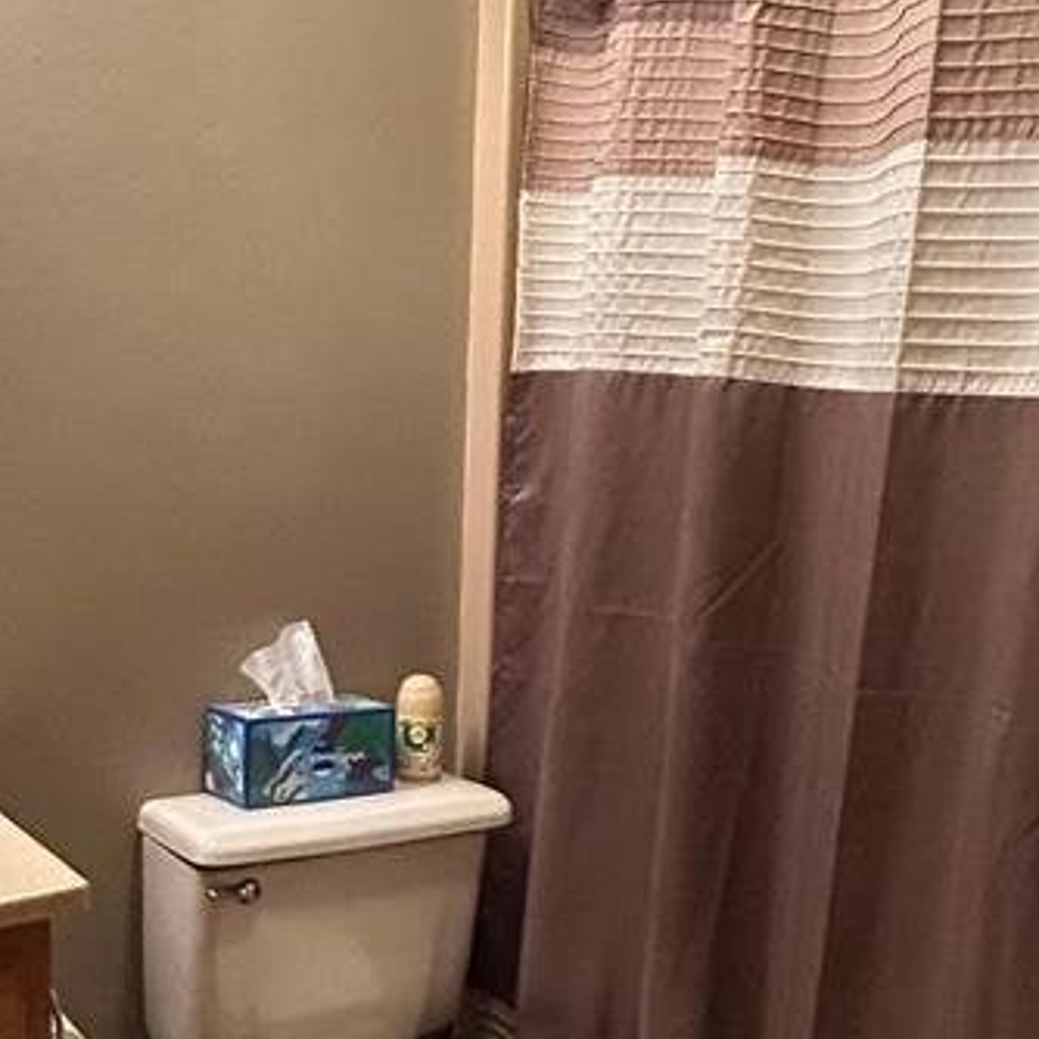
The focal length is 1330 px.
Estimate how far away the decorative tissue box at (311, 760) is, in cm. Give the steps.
Edges: (201, 758), (396, 749)
True size ≈ 25.4 cm
Size in the image = √((396 − 201)² + (758 − 749)²) = 195 px
Depth = focal length × true size / size in the image = 1330 × 25.4 / 195 = 173.2 cm
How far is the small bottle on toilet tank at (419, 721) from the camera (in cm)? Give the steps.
Edges: (419, 672), (419, 783)
True size ≈ 15.6 cm
Size in the image = 783 − 672 = 111 px
Depth = focal length × true size / size in the image = 1330 × 15.6 / 111 = 186.9 cm
